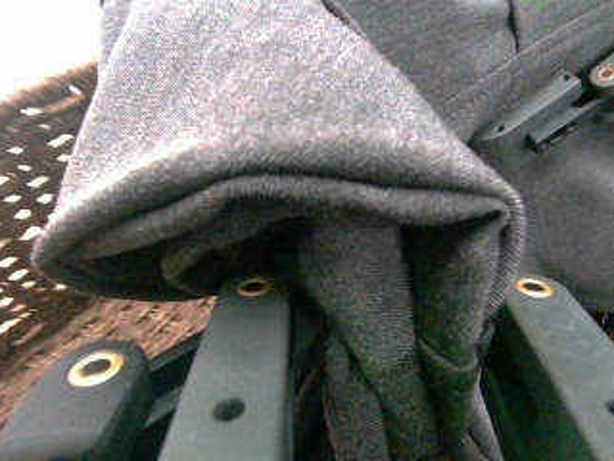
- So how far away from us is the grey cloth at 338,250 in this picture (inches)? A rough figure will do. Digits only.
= 3
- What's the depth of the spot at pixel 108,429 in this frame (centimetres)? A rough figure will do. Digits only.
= 5
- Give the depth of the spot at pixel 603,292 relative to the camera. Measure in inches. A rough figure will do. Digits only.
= 7
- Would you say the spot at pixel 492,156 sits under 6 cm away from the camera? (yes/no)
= No.
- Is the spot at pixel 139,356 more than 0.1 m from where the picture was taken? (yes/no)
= No.
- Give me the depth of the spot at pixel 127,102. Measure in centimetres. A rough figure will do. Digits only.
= 8
